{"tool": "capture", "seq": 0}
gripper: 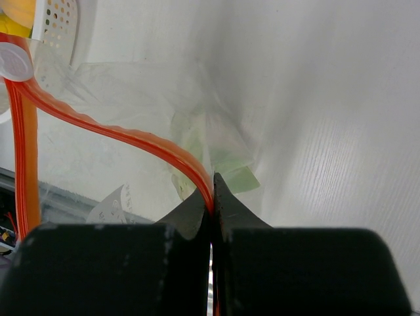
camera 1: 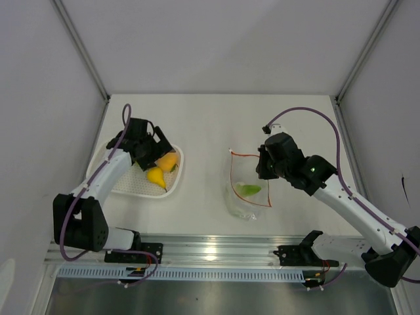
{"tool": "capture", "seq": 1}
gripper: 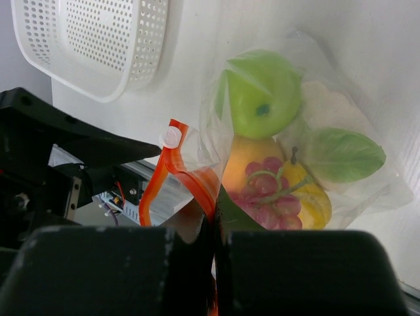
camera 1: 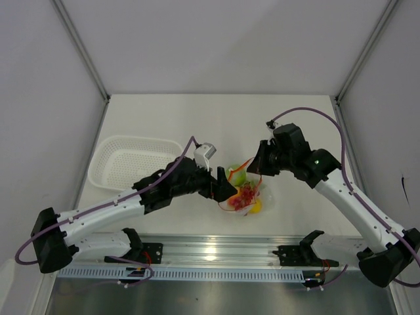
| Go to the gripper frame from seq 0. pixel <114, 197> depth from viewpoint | 41cm. |
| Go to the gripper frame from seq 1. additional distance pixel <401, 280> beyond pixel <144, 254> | 27cm. |
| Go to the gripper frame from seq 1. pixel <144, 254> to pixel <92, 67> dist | 56cm. |
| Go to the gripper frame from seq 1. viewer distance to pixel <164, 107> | 45cm. |
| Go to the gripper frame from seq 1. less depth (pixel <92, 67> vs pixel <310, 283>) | Pixel <310, 283>. |
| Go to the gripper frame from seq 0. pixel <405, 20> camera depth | 28cm. |
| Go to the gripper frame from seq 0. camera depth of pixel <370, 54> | 29cm. |
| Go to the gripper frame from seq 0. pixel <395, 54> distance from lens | 28cm. |
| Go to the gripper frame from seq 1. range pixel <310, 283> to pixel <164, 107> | 44cm. |
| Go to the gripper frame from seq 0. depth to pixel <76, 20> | 35cm. |
